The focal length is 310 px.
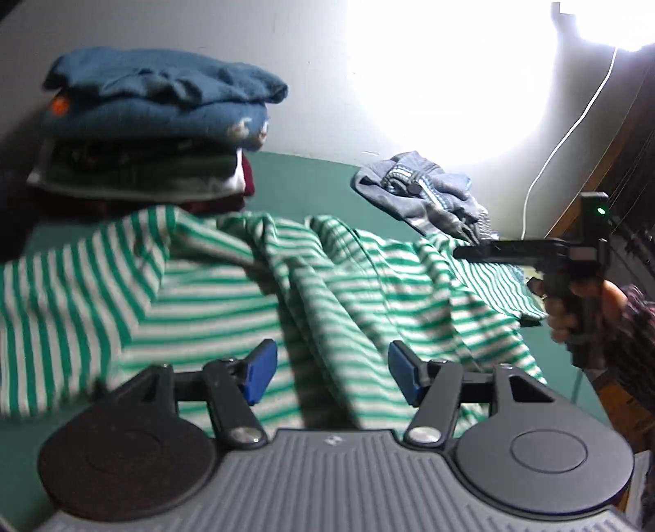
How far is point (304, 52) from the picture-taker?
399mm

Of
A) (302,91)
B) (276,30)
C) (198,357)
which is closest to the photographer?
(198,357)

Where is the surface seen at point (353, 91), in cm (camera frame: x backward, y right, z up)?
(-48.5, 3.0, 33.0)

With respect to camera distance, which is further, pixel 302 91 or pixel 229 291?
pixel 302 91

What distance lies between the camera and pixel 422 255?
1.244 feet

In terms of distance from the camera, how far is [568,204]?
3.692 feet

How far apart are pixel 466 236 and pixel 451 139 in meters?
0.288

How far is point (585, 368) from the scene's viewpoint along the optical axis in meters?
0.230

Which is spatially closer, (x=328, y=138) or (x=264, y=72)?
(x=264, y=72)

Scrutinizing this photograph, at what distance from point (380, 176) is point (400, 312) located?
342mm

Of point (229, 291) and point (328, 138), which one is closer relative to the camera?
point (229, 291)

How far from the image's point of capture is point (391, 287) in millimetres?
323

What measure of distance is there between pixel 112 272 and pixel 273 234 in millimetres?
166

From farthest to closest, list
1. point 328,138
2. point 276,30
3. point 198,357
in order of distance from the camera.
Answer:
point 328,138 > point 276,30 > point 198,357

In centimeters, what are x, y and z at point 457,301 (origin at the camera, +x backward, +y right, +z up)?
(-34.2, 14.2, -3.5)

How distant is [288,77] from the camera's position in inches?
16.66

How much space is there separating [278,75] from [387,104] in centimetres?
22.3

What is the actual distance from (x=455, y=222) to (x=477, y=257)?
229 millimetres

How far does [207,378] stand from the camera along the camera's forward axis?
85mm

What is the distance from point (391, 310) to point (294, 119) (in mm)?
382

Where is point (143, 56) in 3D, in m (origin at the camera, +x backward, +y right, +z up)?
(-0.226, -0.219, 0.244)

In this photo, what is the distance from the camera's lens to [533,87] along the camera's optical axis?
0.583 metres

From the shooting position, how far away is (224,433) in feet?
0.194
